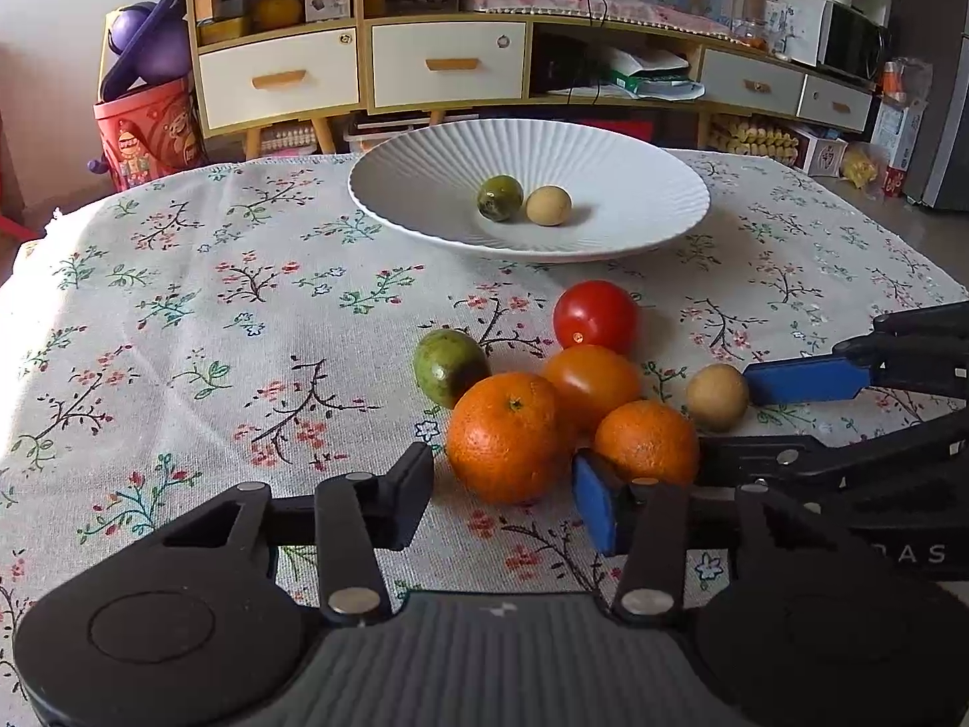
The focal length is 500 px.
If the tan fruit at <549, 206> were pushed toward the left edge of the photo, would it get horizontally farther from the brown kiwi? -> yes
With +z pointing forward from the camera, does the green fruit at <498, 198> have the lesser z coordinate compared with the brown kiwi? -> no
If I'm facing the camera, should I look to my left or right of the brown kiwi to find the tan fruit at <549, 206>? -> right
